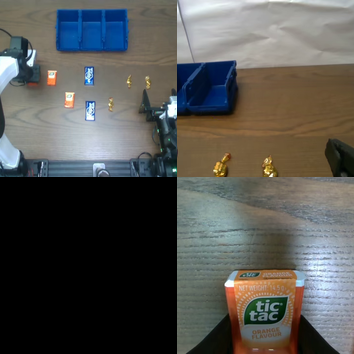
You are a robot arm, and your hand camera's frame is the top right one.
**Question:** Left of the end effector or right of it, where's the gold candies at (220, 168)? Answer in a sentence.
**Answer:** To reach the gold candies at (220, 168), the hand has to go left.

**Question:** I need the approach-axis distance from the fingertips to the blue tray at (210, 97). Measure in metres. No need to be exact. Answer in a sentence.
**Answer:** The gripper's remaining advance to be level with the blue tray at (210, 97) is 0.31 metres.

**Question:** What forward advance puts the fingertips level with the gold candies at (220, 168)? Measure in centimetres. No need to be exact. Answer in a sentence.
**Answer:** The forward distance from the fingertips along the approach axis to the gold candies at (220, 168) is 9 centimetres.

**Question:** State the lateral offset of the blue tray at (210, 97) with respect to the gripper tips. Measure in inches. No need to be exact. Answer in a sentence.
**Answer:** With respect to the gripper tips, the lateral displacement of the blue tray at (210, 97) is 5 inches left.

